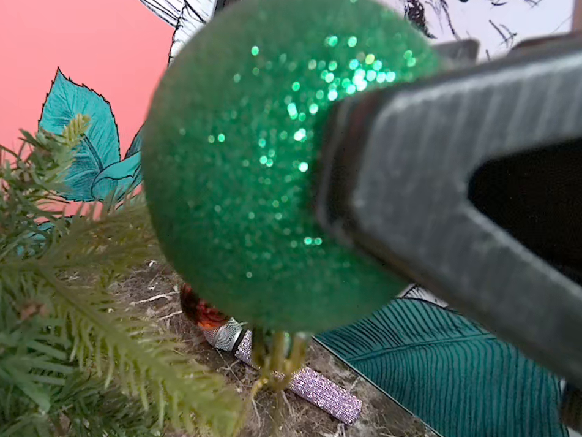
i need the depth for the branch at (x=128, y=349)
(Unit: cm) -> I'd say 10.1 centimetres.
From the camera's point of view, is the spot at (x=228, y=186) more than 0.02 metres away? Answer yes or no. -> yes
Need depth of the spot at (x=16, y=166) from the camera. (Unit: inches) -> Roughly 5.5 inches from the viewpoint.
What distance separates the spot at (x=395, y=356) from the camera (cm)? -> Depth: 71.5 centimetres.
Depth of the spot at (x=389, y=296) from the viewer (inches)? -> About 2.5 inches.
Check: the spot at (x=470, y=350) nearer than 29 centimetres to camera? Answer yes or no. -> no
